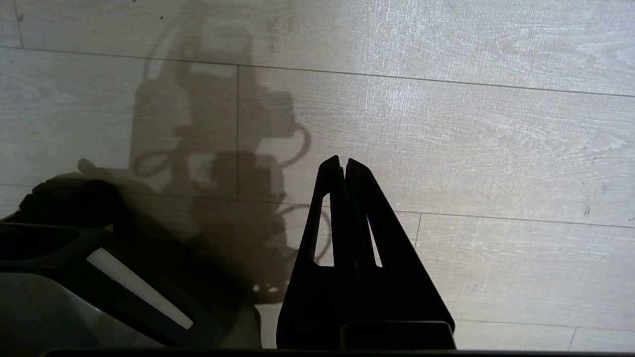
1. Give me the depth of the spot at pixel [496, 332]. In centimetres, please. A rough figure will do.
Approximately 56 centimetres.
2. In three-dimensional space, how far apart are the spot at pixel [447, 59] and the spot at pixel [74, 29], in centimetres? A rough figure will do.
I'd say 49 centimetres.
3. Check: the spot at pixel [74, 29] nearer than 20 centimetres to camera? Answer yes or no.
no
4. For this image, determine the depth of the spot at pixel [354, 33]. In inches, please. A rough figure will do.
Estimated at 16 inches.
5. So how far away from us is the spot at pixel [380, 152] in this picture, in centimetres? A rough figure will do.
Depth: 46 centimetres.
